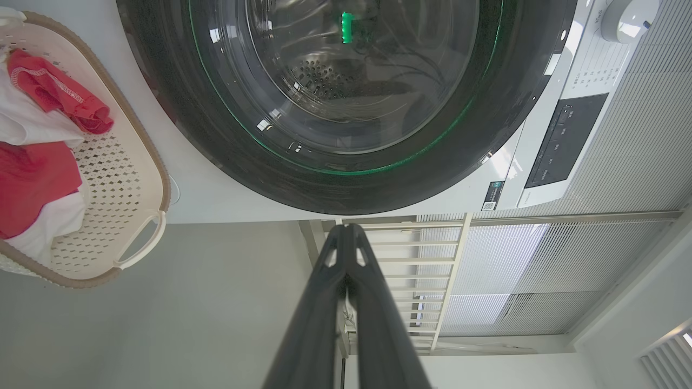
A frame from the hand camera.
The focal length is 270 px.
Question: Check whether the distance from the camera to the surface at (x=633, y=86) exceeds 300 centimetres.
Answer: no

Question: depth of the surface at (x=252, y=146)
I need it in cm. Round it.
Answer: About 39 centimetres.

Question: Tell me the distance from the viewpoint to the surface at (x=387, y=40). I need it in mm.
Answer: Approximately 350 millimetres.

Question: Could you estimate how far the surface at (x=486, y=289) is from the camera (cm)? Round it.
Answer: About 214 centimetres.

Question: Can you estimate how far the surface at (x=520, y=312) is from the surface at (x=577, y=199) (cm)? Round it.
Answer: 123 centimetres

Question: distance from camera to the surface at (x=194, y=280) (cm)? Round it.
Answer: I'd say 73 centimetres.

